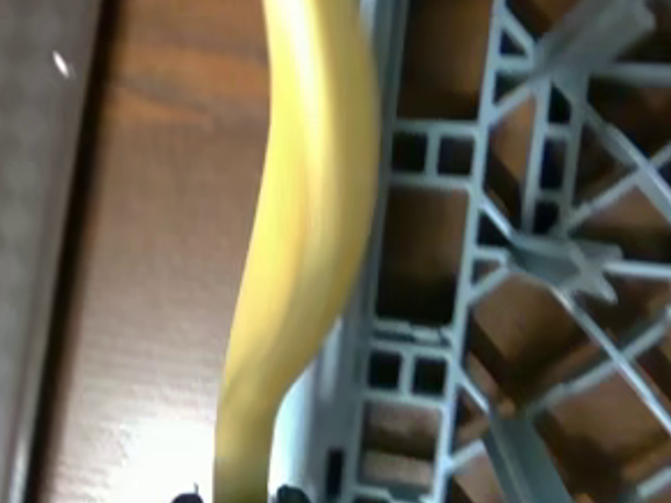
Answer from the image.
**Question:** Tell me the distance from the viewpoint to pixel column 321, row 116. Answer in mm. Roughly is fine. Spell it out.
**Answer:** Eighty-three millimetres.

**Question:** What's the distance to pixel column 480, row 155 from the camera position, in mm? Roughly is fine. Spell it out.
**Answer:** Two hundred twenty-eight millimetres.

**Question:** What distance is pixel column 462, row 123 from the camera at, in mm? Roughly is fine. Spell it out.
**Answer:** Two hundred thirty millimetres.

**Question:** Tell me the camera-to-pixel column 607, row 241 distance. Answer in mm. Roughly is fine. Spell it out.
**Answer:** Two hundred thirty-two millimetres.

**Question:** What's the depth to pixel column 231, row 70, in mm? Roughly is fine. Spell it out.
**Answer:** Two hundred fifty-two millimetres.

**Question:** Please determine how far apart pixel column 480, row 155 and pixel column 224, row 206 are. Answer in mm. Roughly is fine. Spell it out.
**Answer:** Eighty-five millimetres.

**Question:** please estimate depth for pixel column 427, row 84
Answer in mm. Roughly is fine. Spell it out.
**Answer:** Two hundred thirty-eight millimetres.

